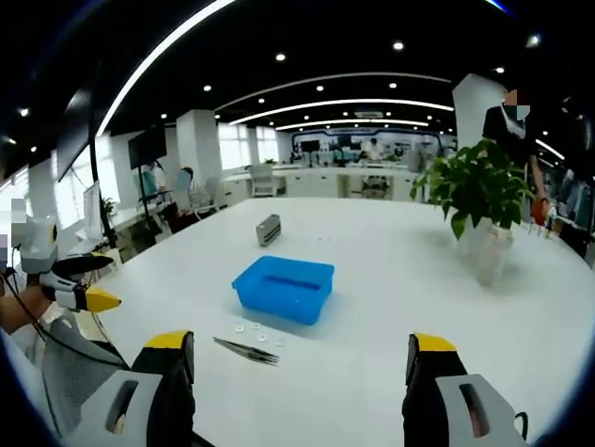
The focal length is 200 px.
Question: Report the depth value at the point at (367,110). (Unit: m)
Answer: 4.643 meters

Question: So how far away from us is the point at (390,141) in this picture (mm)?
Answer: 4805 millimeters

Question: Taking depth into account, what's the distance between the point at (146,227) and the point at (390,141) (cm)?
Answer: 578.4 centimeters

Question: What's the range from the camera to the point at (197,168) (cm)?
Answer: 380.6 centimeters

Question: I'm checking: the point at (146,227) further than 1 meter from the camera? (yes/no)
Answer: yes

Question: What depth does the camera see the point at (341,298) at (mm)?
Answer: 357 millimeters

